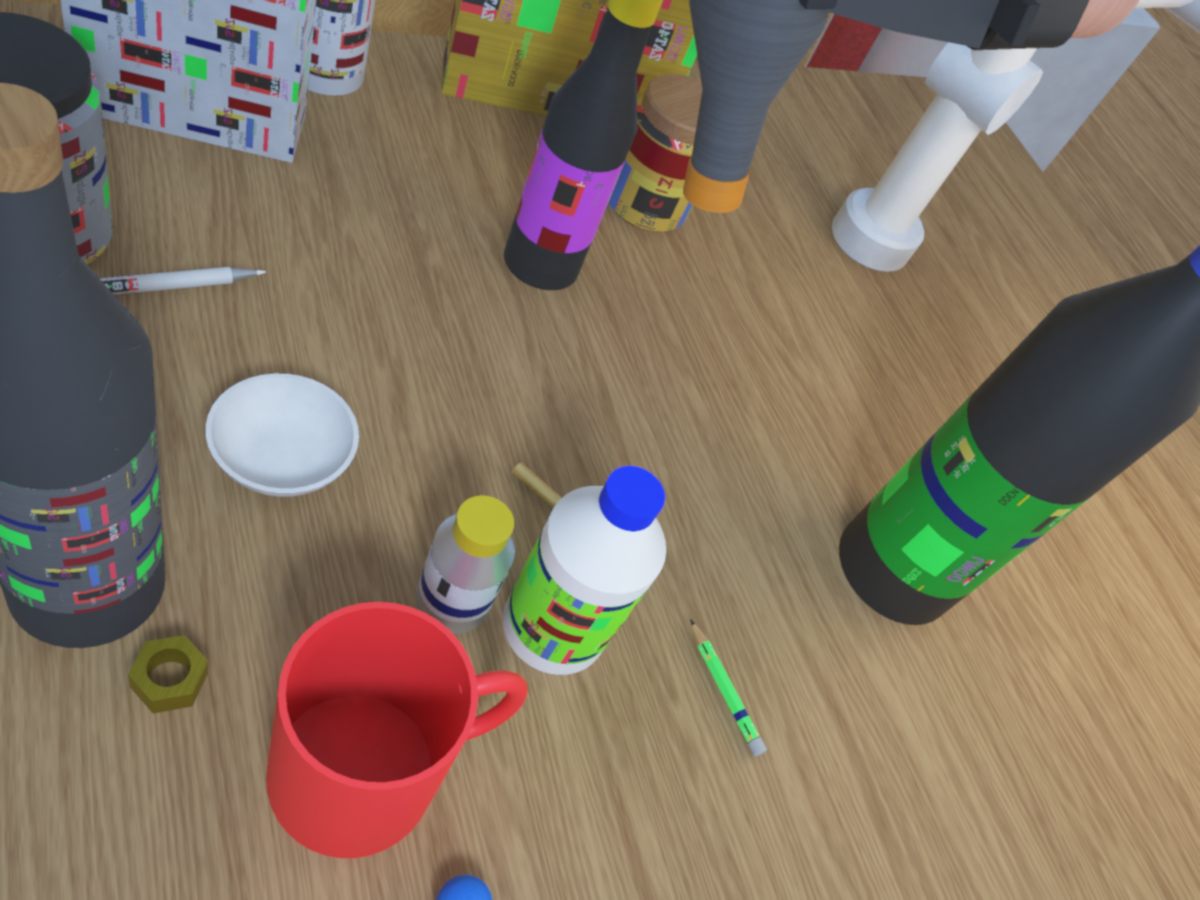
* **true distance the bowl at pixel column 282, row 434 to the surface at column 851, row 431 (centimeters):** 41.7
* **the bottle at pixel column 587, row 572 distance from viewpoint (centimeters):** 50.8
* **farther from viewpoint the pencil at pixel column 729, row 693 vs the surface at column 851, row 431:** surface at column 851, row 431
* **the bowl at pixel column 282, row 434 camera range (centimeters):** 62.2
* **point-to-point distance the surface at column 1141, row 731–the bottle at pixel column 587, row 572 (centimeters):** 44.1
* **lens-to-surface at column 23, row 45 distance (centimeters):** 56.6
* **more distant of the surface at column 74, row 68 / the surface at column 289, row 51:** surface at column 289, row 51
